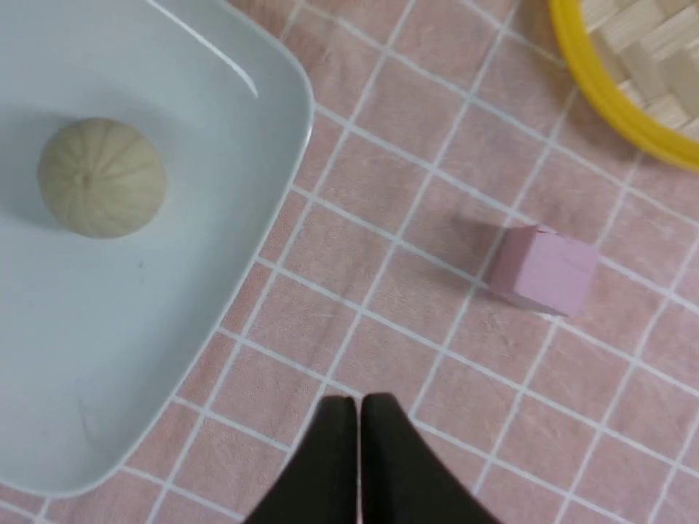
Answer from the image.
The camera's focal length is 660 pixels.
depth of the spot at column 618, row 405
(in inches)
13.9 in
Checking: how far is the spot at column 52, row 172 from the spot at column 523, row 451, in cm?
26.3 cm
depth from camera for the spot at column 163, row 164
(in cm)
30.9 cm
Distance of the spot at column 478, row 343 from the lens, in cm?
34.1 cm
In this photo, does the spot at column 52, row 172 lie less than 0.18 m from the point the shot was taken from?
no
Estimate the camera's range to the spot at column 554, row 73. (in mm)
343 mm
